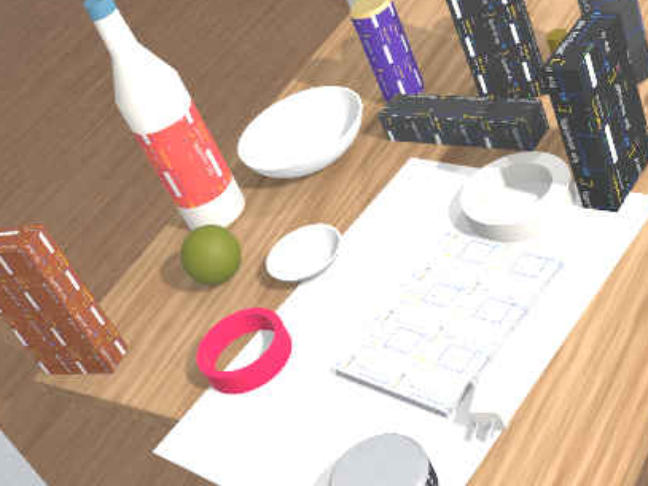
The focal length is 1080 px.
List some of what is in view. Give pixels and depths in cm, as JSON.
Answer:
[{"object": "plug", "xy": [492, 402], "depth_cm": 88.3}, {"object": "box", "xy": [489, 10], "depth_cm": 116.7}, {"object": "can", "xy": [386, 45], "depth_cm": 127.3}]

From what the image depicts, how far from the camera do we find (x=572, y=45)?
96.8cm

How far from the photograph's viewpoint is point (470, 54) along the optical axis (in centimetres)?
120.4

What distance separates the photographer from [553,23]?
134.2cm

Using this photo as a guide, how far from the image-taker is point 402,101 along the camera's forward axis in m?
1.260

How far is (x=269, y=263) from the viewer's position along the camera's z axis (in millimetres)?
1152

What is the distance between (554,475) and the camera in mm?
841

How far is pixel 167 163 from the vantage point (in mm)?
1216

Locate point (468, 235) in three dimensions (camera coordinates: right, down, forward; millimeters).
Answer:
(144, -8, 1077)

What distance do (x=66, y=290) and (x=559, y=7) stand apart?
71.3 cm

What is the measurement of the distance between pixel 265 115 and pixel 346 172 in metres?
0.158

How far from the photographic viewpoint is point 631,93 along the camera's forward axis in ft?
3.353

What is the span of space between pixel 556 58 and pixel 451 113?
0.249 metres

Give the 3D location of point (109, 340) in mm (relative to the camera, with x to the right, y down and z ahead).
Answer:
(-227, 102, 1142)
